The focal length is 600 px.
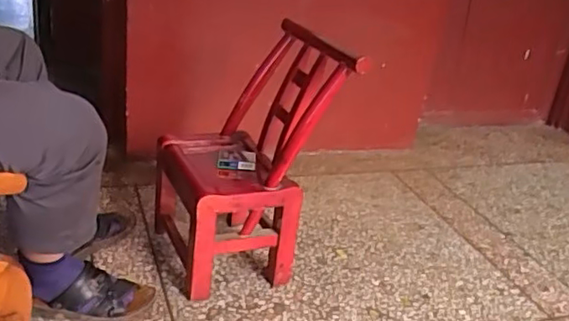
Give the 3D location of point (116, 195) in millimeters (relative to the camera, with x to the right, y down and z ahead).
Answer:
(-464, 96, 1652)

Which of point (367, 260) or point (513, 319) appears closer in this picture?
point (513, 319)

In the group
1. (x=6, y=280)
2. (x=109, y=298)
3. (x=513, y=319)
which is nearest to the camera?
(x=6, y=280)

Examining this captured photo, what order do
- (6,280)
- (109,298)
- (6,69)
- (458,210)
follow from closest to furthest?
1. (6,280)
2. (6,69)
3. (109,298)
4. (458,210)

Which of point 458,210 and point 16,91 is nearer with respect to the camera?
point 16,91

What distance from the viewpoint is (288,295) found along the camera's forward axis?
1358 millimetres

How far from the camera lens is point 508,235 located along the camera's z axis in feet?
5.572

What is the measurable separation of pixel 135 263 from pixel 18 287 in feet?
1.339

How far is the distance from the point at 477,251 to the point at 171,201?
2.680ft

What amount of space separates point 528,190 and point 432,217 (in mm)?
418

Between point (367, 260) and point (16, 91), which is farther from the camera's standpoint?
point (367, 260)

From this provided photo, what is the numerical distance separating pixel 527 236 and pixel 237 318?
91.9 cm

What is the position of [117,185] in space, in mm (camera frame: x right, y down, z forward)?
(-478, 71, 1712)

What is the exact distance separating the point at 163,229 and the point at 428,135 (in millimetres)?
1149

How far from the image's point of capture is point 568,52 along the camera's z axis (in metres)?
2.389

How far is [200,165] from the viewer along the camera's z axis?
1.419m

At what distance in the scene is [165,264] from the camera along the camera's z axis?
1.398 m

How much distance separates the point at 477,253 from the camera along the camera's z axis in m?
1.594

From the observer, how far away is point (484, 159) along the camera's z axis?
2131 mm

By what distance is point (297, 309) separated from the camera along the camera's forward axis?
51.77 inches

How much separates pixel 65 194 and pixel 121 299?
34.8cm

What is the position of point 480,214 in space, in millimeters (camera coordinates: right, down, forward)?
(588, 163, 1801)

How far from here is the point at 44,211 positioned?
3.130ft
